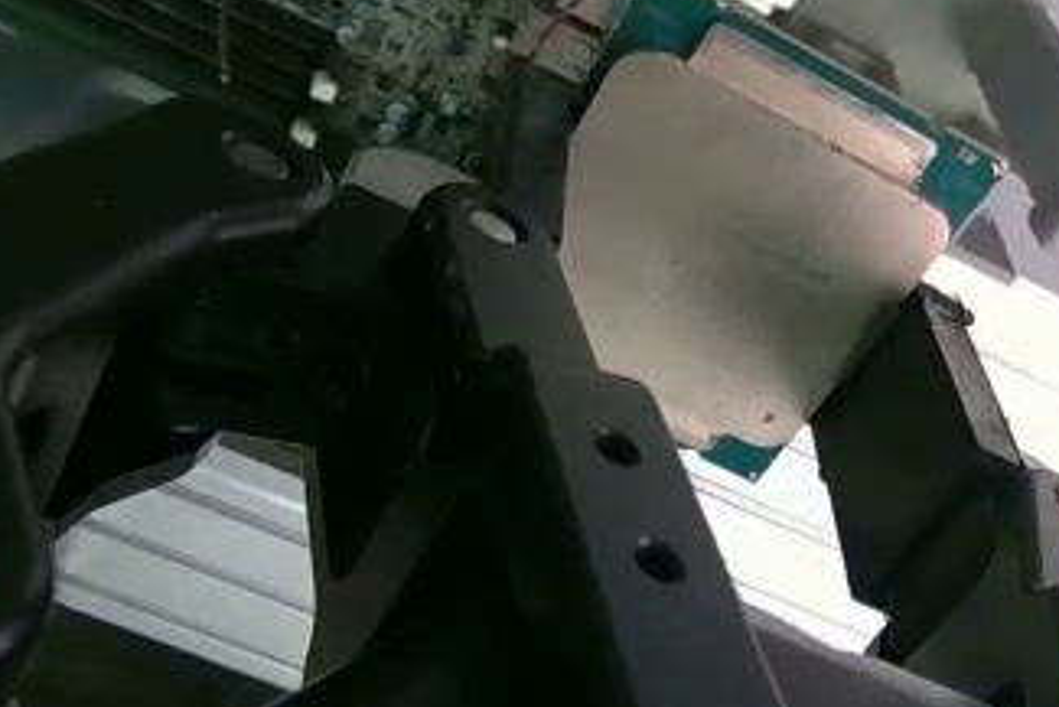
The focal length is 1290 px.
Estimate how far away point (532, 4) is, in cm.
41.0
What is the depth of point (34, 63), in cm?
43.2
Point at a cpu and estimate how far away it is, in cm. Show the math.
Pixel: (741, 255)
Endpoints: (572, 145), (880, 322)
Size in pixels = √((880 - 572)² + (322 - 145)²) = 355 px
Actual size ≈ 4.1 cm
Distance from the camera = focal length · actual size / size in pixels = 1290 · 4.1 / 355 = 14.9 cm
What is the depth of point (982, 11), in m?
0.448
